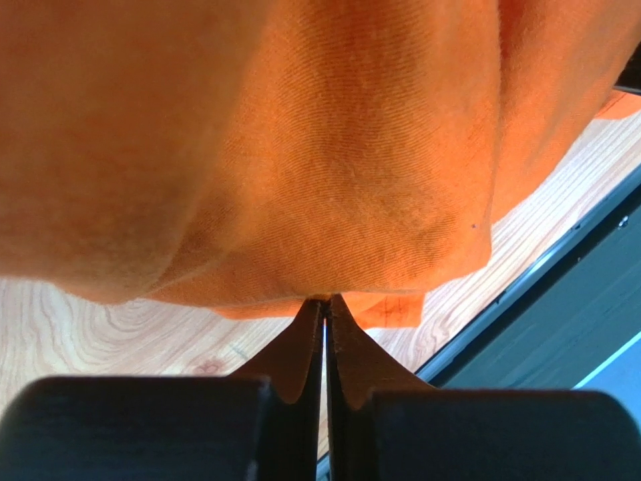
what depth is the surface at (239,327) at Depth: 20.1 cm.
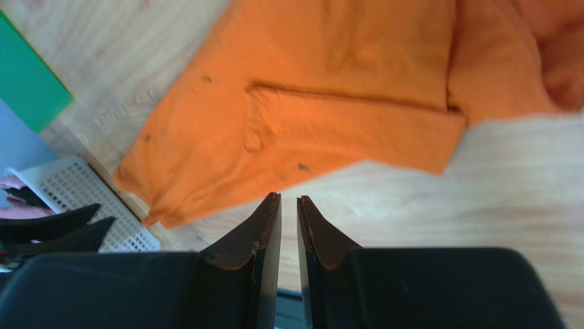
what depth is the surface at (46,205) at Depth: 54.3 cm.
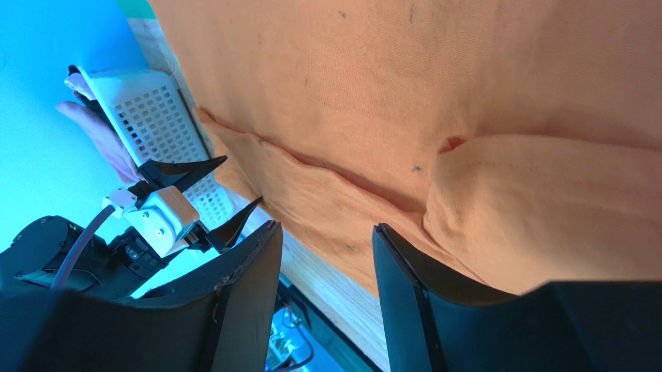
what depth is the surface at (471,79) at Depth: 13.4 cm.
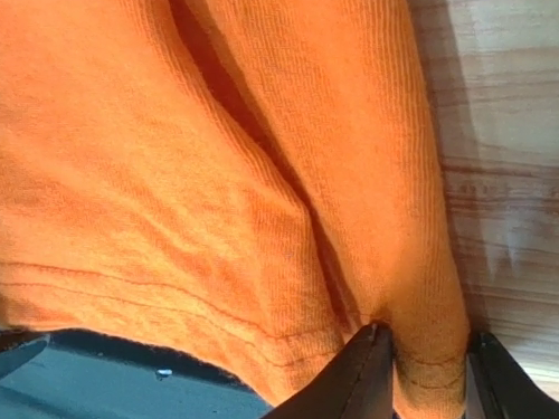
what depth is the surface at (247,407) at Depth: 23.4 cm.
